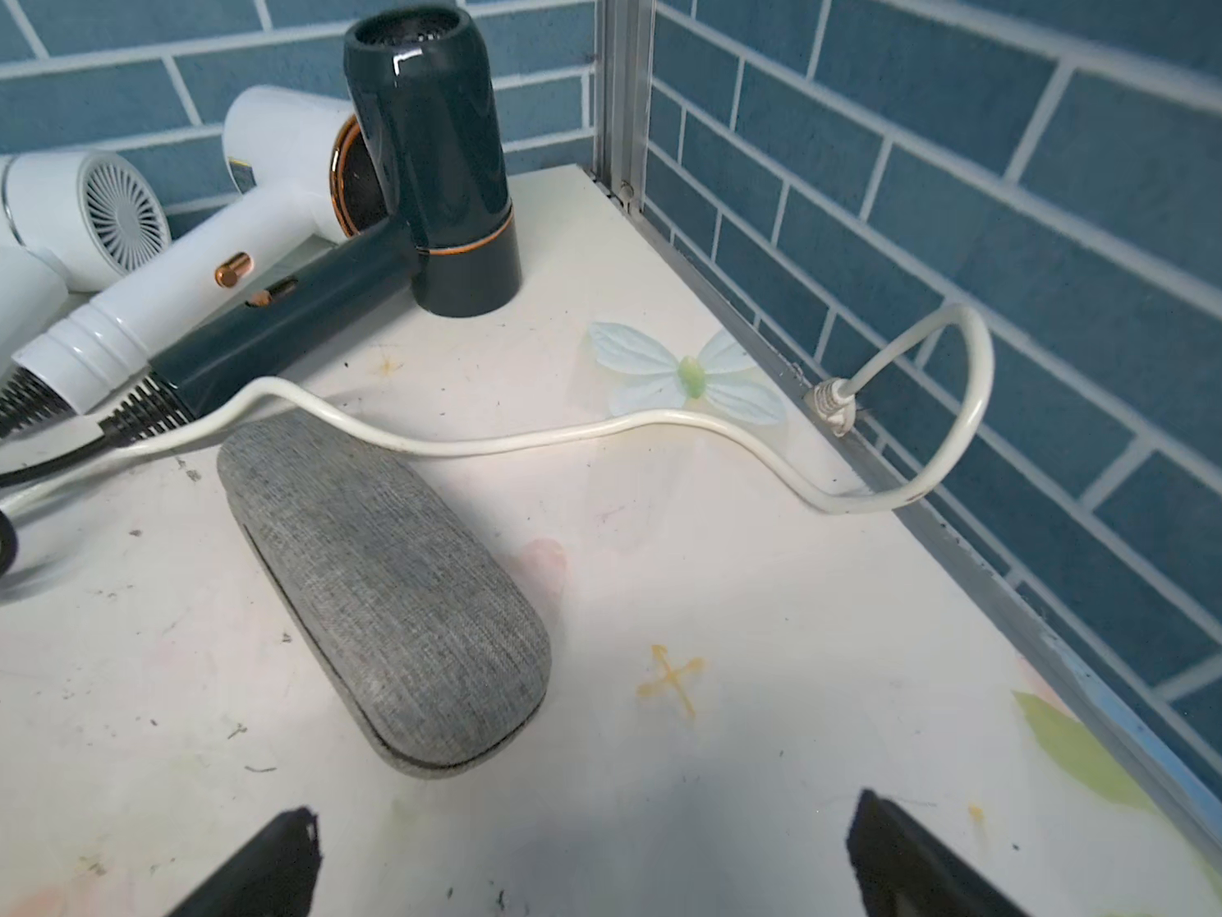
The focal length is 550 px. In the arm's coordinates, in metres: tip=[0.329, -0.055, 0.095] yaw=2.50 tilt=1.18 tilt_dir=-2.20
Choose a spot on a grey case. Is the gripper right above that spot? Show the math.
Grey case: at (384, 589)
Where the gripper would land: (582, 903)
Error right in the image ≈ -0.060 m
Error up in the image ≈ 0.072 m
Image right, in the arm's axes = (cos(yaw), sin(yaw)) = (cos(2.50), sin(2.50)) = (-0.801, 0.598)
Image up, in the arm's axes = (-sin(yaw), cos(yaw)) = (-0.598, -0.801)
Move = error right × image right + error up × image up = -0.060 × (-0.801, 0.598) + 0.072 × (-0.598, -0.801) = (0.005, -0.094) m
Target = tip + move = (0.329, -0.055) + (0.005, -0.094) = (0.334, -0.149) m
Distance to move = √(0.005² + (-0.094)²) = 0.094 m
Lined up (within 0.02 m)? 0.094 ≥ 0.02, so no
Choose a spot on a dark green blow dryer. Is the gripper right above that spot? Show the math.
Dark green blow dryer: at (449, 213)
Where the gripper would land: (582, 903)
Error right in the image ≈ -0.062 m
Error up in the image ≈ 0.269 m
Image right, in the arm's axes = (cos(yaw), sin(yaw)) = (cos(2.50), sin(2.50)) = (-0.801, 0.598)
Image up, in the arm's axes = (-sin(yaw), cos(yaw)) = (-0.598, -0.801)
Move = error right × image right + error up × image up = -0.062 × (-0.801, 0.598) + 0.269 × (-0.598, -0.801) = (-0.111, -0.253) m
Target = tip + move = (0.329, -0.055) + (-0.111, -0.253) = (0.218, -0.308) m
Distance to move = √((-0.111)² + (-0.253)²) = 0.276 m
Lined up (within 0.02 m)? 0.276 ≥ 0.02, so no
